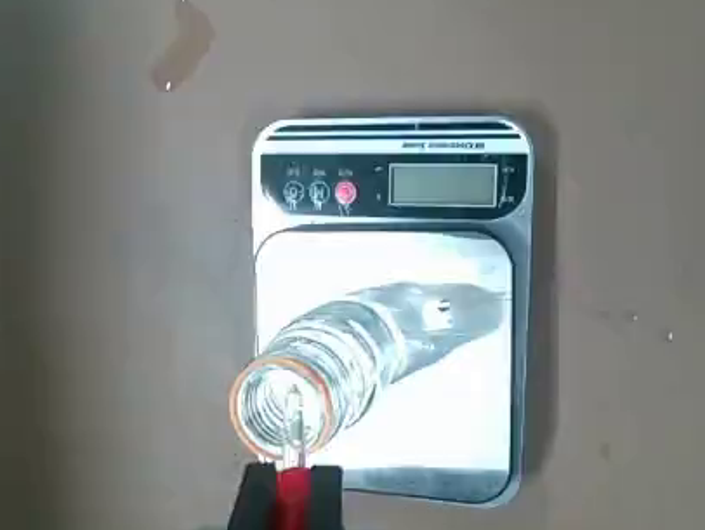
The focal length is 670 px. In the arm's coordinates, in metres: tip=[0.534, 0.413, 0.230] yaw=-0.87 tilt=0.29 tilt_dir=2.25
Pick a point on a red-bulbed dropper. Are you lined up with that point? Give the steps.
Red-bulbed dropper: pixel (289, 529)
Spot straight below the gripper: (427, 328)
Gap right in the picture: about 0.007 m (measured parallel to the ground, though from here the point appears left of the landing spot)
Gap up in the picture: about 0.005 m (measured parallel to the ground, though from here the point appears below the landing spot)
Picture right, in the arm's axes = (cos(yaw), sin(yaw)) = (cos(-0.87), sin(-0.87)) = (0.645, -0.764)
Picture up, in the arm's axes = (-sin(yaw), cos(yaw)) = (0.764, 0.645)
Move = gap right * picture right + gap up * picture up = 0.007 * (0.645, -0.764) + 0.005 * (0.764, 0.645) = (0.008, -0.002) m
Goal = tip + move = (0.534, 0.413) + (0.008, -0.002) = (0.542, 0.411) m
Length of the move = sqrt(0.008^2 + (-0.002)^2) = 0.008 m
Lined up (within 0.02 m)? 0.008 < 0.02, so yes
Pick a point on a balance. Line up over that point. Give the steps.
Balance: pixel (445, 183)
Spot straight below the gripper: (427, 328)
Gap right in the picture: about 0.007 m
Gap up in the picture: about 0.074 m
Picture right, in the arm's axes = (cos(yaw), sin(yaw)) = (cos(-0.87), sin(-0.87)) = (0.645, -0.764)
Picture up, in the arm's axes = (-sin(yaw), cos(yaw)) = (0.764, 0.645)
Move = gap right * picture right + gap up * picture up = 0.007 * (0.645, -0.764) + 0.074 * (0.764, 0.645) = (0.061, 0.042) m
Goal = tip + move = (0.534, 0.413) + (0.061, 0.042) = (0.595, 0.455) m
Length of the move = sqrt(0.061^2 + 0.042^2) = 0.074 m
Lined up before moving (within 0.02 m)? 0.074 >= 0.02, so no
